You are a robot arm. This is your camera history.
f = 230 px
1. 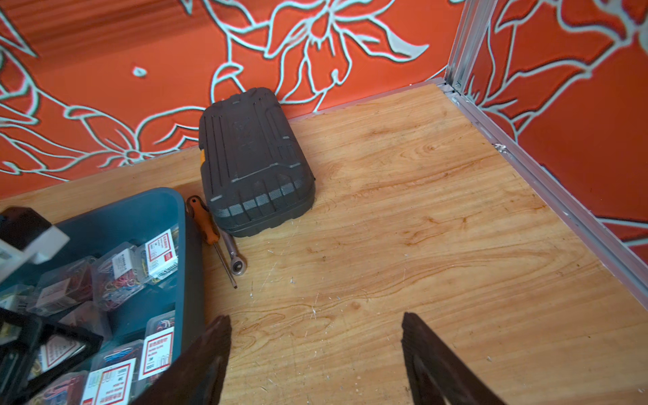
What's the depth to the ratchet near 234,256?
approximately 303 millimeters
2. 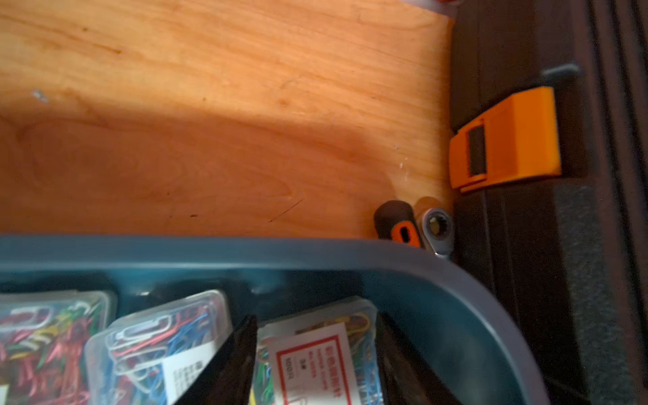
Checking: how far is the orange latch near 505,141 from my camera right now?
approximately 105 millimeters
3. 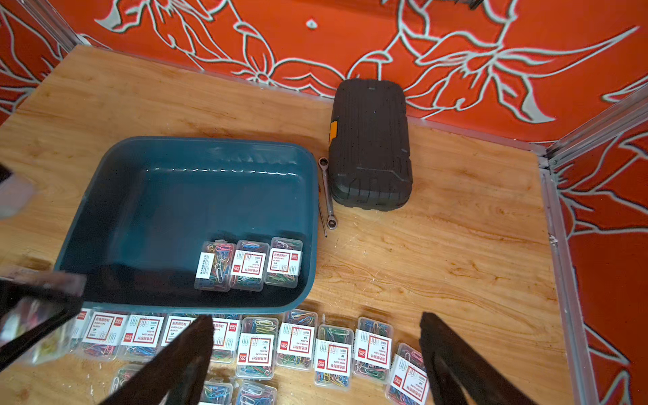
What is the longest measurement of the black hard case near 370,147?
approximately 251 millimeters
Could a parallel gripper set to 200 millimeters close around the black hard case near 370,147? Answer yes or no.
yes
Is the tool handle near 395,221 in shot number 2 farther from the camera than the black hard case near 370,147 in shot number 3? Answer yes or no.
no
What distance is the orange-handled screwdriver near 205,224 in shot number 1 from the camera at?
approximately 327 millimeters
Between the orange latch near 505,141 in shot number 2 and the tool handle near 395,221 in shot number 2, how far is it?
approximately 61 millimeters
